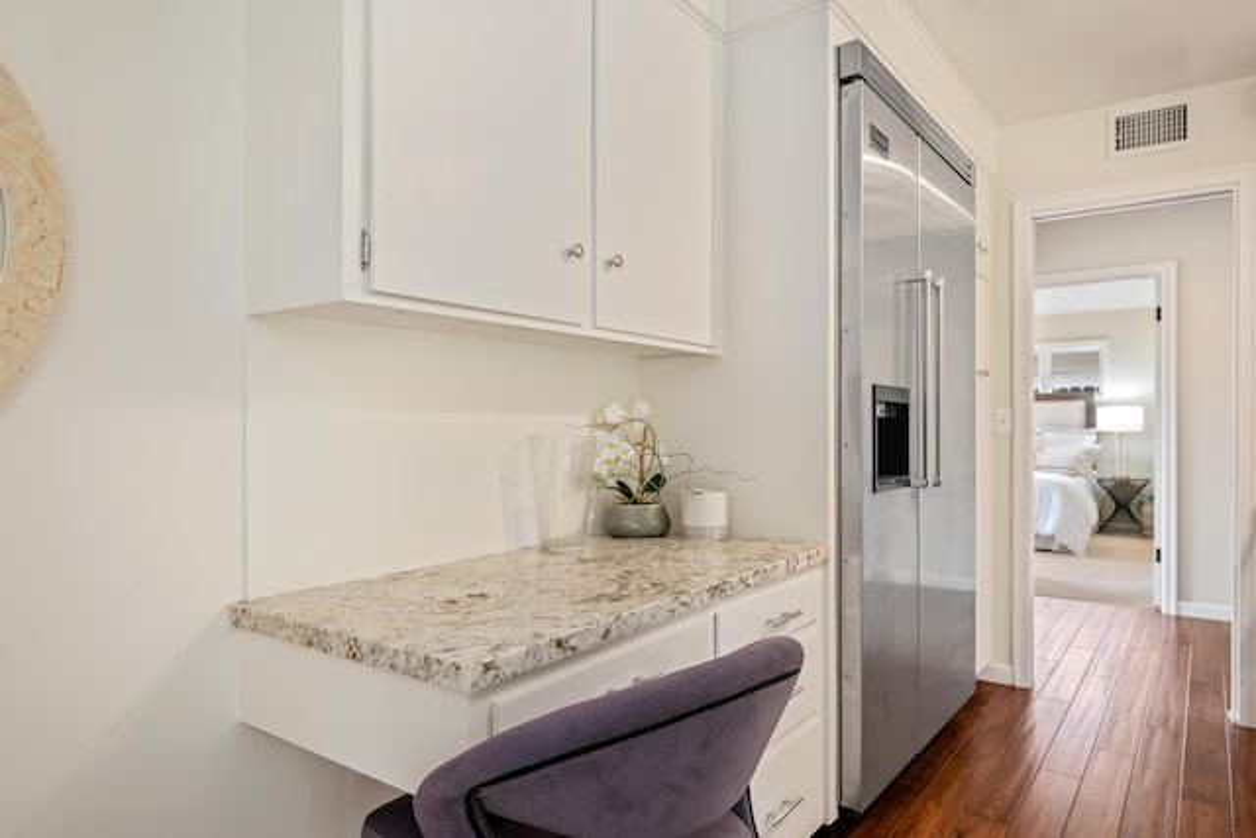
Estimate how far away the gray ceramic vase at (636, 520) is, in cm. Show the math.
Edge pixels: (602, 520), (670, 520)
Actual size ≈ 19.1 cm
Size in pixels = 670 - 602 = 68 px
Focal length ≈ 760 px
Depth = focal length · actual size / size in pixels = 760 · 19.1 / 68 = 213.5 cm
